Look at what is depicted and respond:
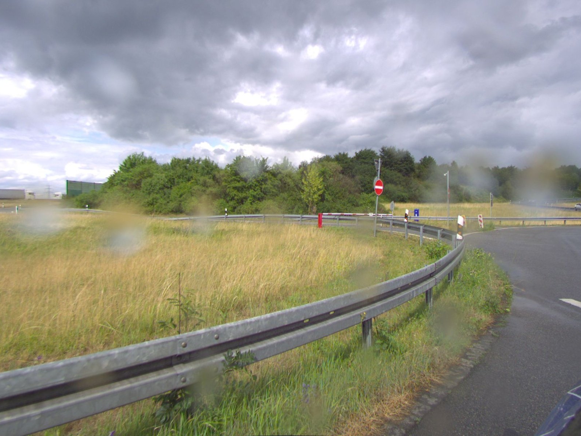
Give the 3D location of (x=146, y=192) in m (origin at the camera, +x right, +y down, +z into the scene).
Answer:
(-23.63, -3.96, 58.91)

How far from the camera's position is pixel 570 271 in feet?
27.6

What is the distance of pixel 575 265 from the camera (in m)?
9.06

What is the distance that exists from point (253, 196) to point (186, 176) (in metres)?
16.1

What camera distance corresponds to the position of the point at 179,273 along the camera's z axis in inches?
365

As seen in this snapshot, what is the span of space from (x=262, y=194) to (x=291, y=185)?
423 cm

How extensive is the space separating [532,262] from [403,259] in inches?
130

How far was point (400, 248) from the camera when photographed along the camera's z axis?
13.4 metres

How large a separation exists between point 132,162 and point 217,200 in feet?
87.8

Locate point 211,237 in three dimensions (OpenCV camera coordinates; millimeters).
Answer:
(-4756, 1145, 21702)

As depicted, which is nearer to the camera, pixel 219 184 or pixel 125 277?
pixel 125 277

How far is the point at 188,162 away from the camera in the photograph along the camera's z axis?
63.6m

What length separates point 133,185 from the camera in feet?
206

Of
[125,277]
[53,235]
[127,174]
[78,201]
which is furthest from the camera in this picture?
[78,201]

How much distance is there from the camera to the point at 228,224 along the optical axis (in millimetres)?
29173

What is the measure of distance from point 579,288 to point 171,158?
70027mm

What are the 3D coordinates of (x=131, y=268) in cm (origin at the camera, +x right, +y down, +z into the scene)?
(-394, 121, 896)

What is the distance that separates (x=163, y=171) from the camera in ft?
211

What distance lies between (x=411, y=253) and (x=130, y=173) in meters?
62.9

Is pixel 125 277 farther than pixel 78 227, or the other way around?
pixel 78 227

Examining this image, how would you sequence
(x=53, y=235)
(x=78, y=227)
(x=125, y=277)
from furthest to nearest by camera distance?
(x=78, y=227), (x=53, y=235), (x=125, y=277)

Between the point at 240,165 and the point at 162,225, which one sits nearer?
the point at 162,225

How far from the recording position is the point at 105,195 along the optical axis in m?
63.0
